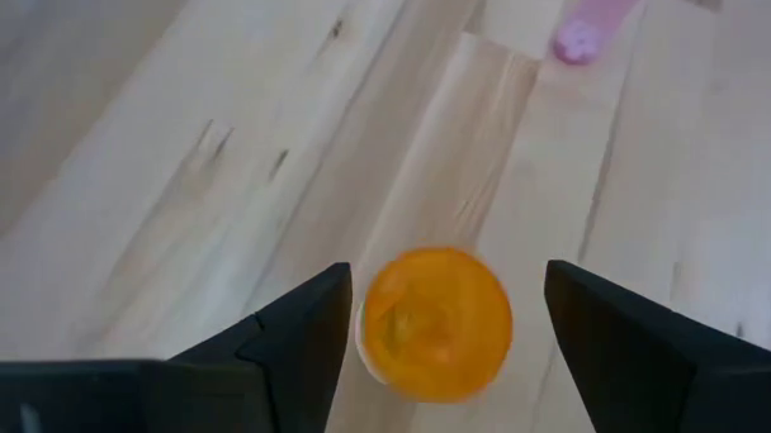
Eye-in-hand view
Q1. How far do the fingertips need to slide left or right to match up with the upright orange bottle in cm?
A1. 0.3 left

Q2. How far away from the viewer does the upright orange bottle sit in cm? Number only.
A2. 10.8

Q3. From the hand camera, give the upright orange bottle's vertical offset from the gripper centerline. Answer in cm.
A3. 1.0 down

